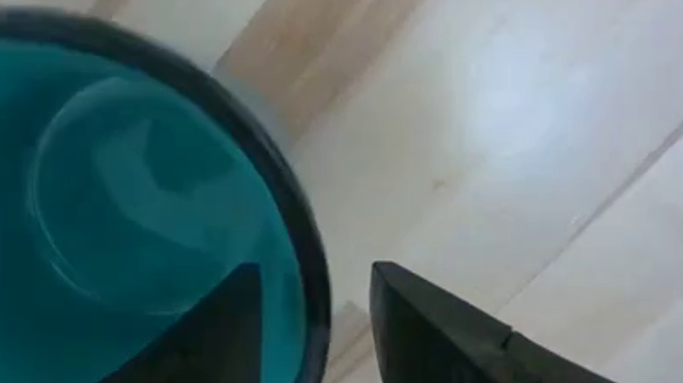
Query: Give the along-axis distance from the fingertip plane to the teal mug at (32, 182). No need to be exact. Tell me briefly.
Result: Still 82 millimetres.
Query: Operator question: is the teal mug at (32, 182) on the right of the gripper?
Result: no
